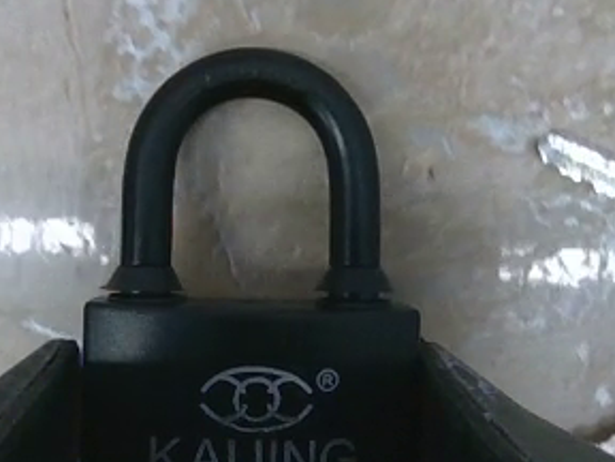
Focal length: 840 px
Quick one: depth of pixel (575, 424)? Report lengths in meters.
0.158 m

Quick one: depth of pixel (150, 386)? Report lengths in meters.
0.123 m

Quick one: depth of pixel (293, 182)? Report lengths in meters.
0.147 m

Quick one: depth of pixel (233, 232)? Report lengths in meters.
0.150 m

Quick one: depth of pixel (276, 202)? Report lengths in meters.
0.148 m

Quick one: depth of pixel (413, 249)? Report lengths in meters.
0.150 m

